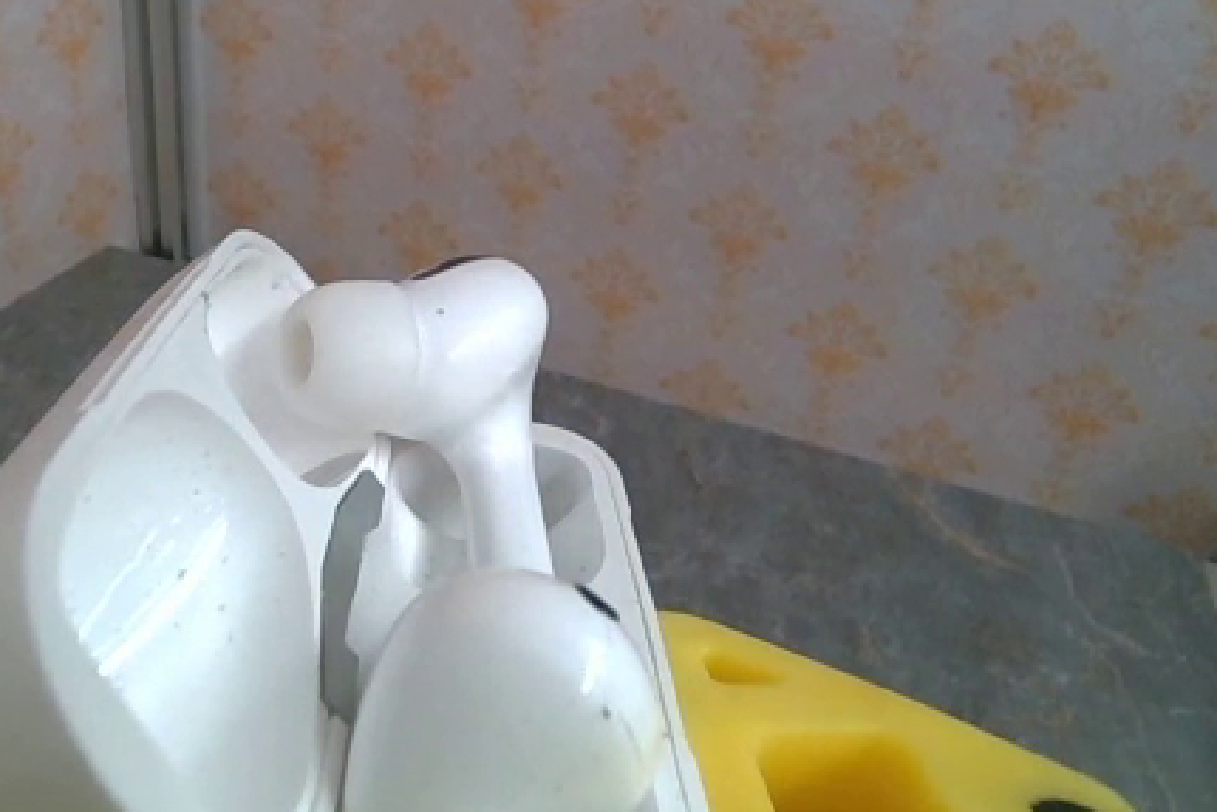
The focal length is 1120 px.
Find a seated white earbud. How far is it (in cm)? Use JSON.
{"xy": [510, 725], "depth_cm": 5.8}
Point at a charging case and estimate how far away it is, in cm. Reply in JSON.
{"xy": [159, 609], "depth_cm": 5.9}
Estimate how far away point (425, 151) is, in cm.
73.8
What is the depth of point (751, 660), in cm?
7.7
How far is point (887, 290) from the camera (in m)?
0.657
